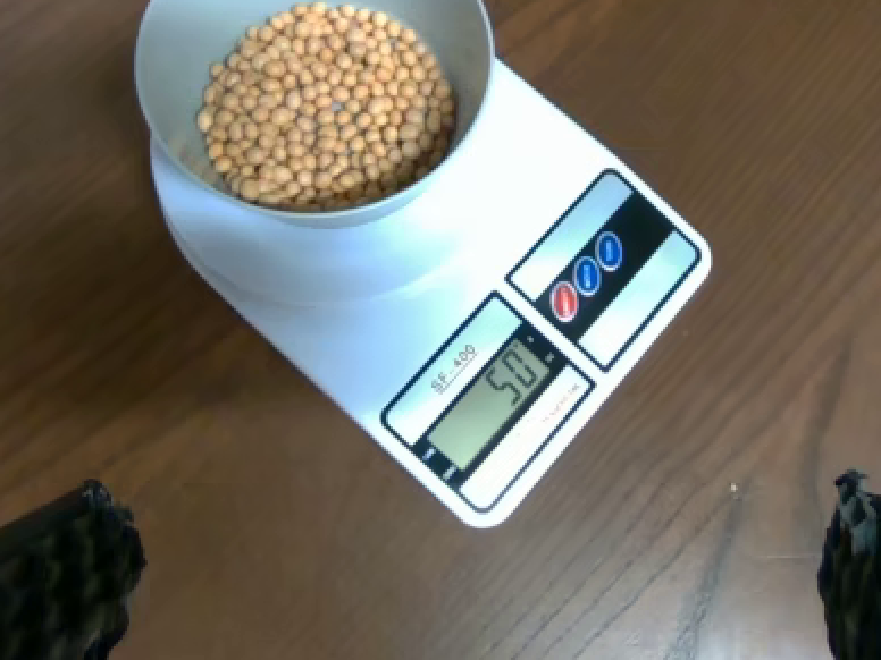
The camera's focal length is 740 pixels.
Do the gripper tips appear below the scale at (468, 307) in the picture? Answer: Yes.
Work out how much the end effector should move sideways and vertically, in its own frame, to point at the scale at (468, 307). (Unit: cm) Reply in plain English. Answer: The sideways and vertical offset from the gripper's axis to the scale at (468, 307) is 0.5 cm to the left and 6.7 cm down.
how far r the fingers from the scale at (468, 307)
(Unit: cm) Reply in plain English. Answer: Distance from the claw tips to the scale at (468, 307) is estimated at 19.7 cm.
